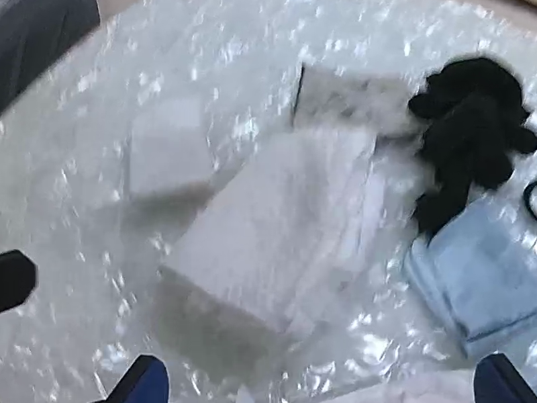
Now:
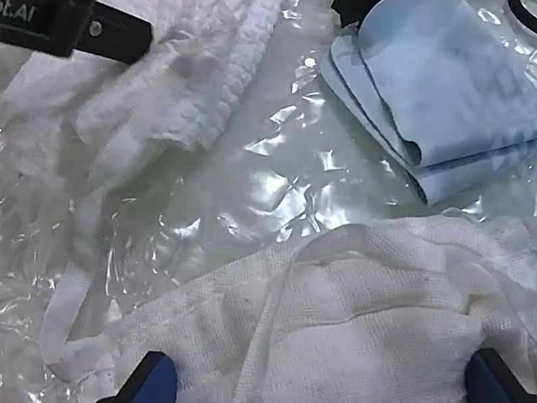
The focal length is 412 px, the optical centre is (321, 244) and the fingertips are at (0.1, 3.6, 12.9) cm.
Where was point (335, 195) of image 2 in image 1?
[414, 352]
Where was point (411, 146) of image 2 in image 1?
[460, 326]
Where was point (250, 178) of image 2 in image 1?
[362, 339]
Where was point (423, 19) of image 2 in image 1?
[469, 231]
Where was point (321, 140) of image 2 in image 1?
[405, 315]
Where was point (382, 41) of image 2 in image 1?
[443, 246]
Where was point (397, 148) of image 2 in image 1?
[452, 326]
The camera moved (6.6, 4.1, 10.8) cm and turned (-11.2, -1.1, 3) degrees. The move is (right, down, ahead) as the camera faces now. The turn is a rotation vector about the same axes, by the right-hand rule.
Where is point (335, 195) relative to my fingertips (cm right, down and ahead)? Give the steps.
Same point in image 1: (414, 352)
Lens distortion: too large to triangulate
Depth by eye ≈ 16.6 cm
Right of the camera = (x - centre x) * depth / focal length = (335 - 321) * 16.6 / 412 = 0.6 cm
Down from the camera = (y - centre y) * depth / focal length = (195 - 244) * 16.6 / 412 = -2.0 cm
From the fingertips = (right, down, depth) - fingertips = (0.6, -2.0, 16.6) - (0.1, 3.6, 12.9) = (0.5, -5.6, 3.7) cm
Between the fingers? no
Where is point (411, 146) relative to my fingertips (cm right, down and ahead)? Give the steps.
Same point in image 1: (460, 326)
Lens distortion: too large to triangulate
Depth by eye ≈ 16.2 cm
Right of the camera ≈ 3.7 cm
Down from the camera ≈ -4.0 cm
From the fingertips = (right, down, depth) - fingertips = (3.7, -4.0, 16.2) - (0.1, 3.6, 12.9) = (3.6, -7.6, 3.3) cm
Between the fingers? no
